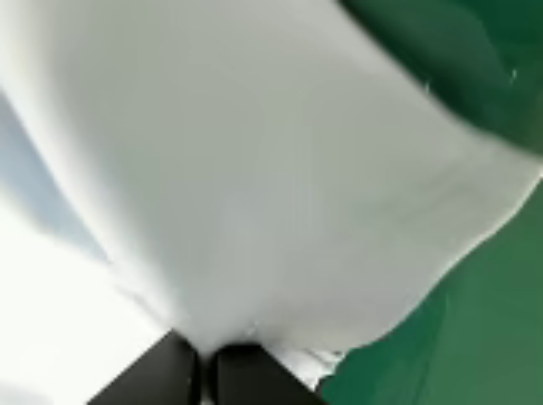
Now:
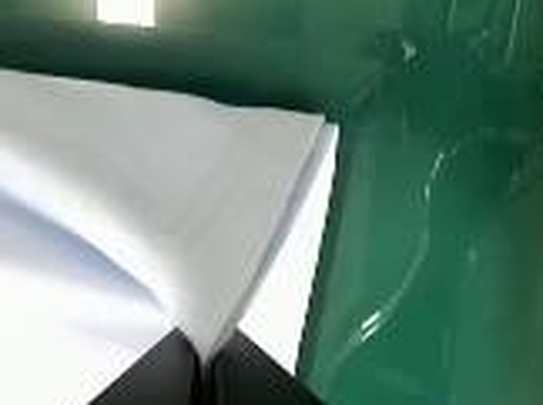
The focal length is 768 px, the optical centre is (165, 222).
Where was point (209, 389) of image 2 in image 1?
on the gripper
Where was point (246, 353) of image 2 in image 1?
on the gripper
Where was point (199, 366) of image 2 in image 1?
on the gripper
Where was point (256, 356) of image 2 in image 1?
on the gripper
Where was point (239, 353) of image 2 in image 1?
on the gripper
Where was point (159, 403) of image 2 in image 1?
on the gripper
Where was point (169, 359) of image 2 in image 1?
on the gripper
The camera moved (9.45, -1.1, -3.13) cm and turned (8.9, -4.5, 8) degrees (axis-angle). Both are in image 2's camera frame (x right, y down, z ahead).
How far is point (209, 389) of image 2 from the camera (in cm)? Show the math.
Same point in image 1: it moves with the camera, so can't triangulate
Estimated depth ≈ 13.8 cm
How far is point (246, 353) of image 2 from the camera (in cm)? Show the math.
Same point in image 1: it moves with the camera, so can't triangulate
Estimated depth ≈ 14.2 cm
